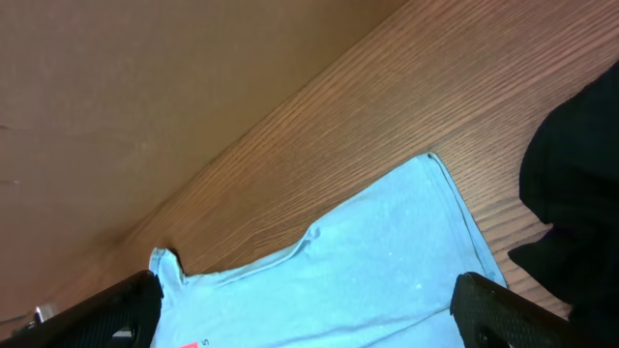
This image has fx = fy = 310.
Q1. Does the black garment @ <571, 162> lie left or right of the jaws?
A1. Relative to the gripper, the black garment @ <571, 162> is on the right.

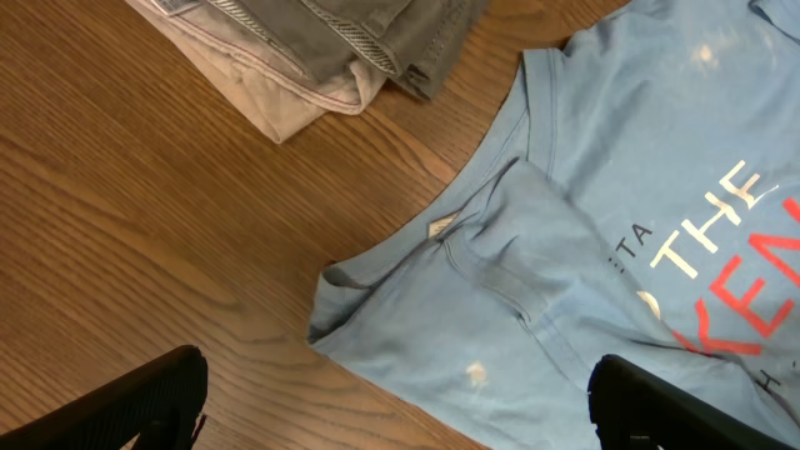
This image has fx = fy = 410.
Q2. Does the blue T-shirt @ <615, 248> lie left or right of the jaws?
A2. Relative to the gripper, the blue T-shirt @ <615, 248> is on the right.

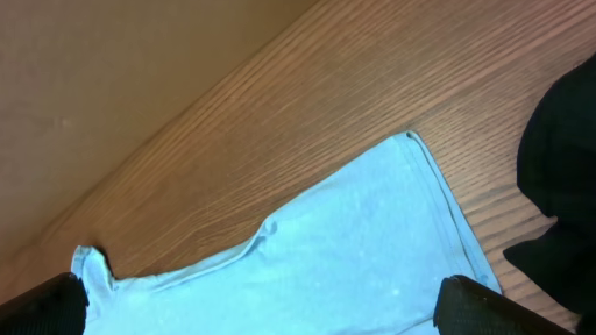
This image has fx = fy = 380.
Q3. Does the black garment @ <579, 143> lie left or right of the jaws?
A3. Relative to the gripper, the black garment @ <579, 143> is on the right.

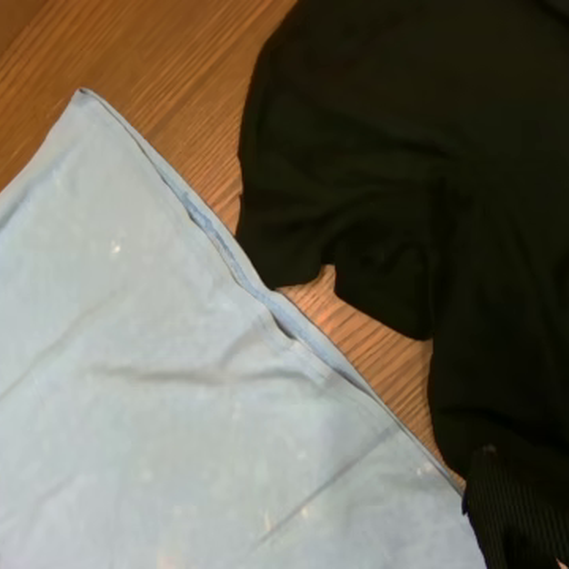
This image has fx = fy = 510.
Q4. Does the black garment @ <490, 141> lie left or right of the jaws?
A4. Relative to the gripper, the black garment @ <490, 141> is on the right.

